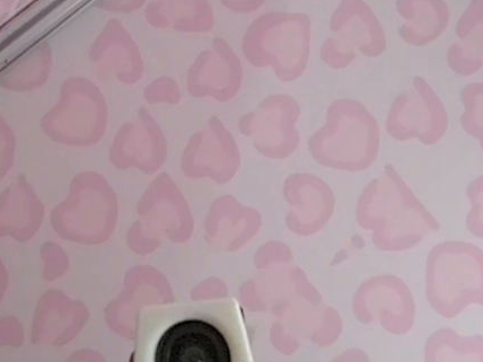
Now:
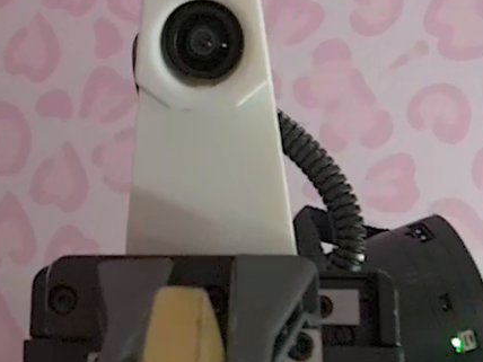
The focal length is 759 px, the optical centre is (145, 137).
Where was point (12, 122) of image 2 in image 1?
out of view
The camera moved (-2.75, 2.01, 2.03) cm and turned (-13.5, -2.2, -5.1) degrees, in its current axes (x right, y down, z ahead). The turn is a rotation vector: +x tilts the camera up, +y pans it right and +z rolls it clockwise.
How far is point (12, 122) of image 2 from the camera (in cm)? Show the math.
Match in image 1: out of view, so can't triangulate
Estimated depth ~ 79.0 cm
